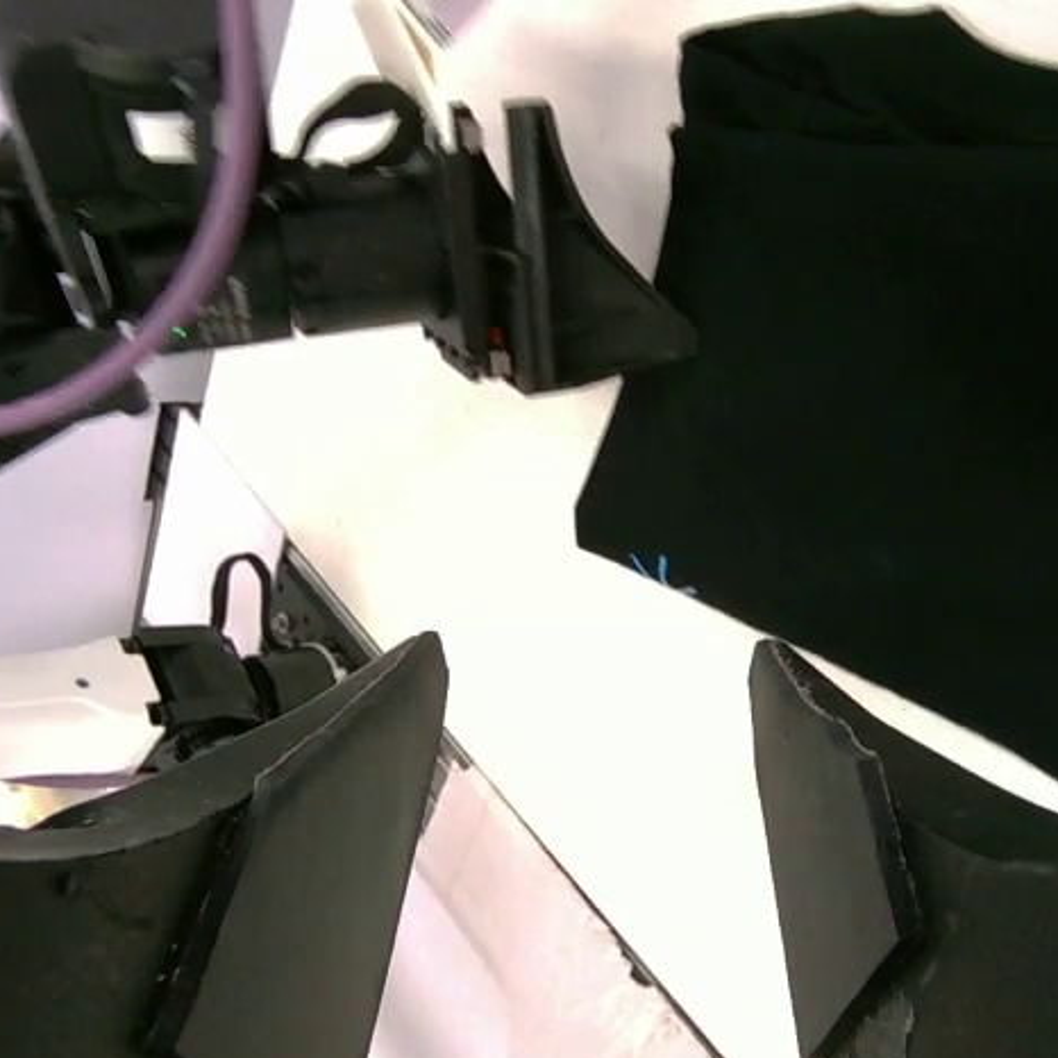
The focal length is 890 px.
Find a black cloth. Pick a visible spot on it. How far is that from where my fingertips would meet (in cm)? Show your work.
Where the fingertips would meet: at (596, 657), depth ~ 14.9 cm
Black cloth: at (1004, 441), depth ~ 30.9 cm
Ahead = object depth - fingertip depth = 30.9 - 14.9 = 16.0 cm
Right of the fingertips ~ 13.6 cm
Down from the fingertips ~ -5.7 cm
Distance = sqrt(ahead**2 + right**2 + down**2) = sqrt(16.0**2 + 13.6**2 + (-5.7)**2) = 21.8 cm
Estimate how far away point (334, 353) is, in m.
0.602
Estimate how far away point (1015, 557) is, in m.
0.309
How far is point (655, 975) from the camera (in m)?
0.454
